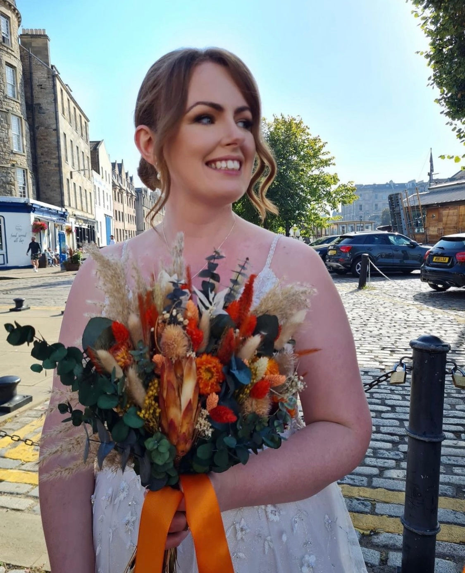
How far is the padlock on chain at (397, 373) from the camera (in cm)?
245.3
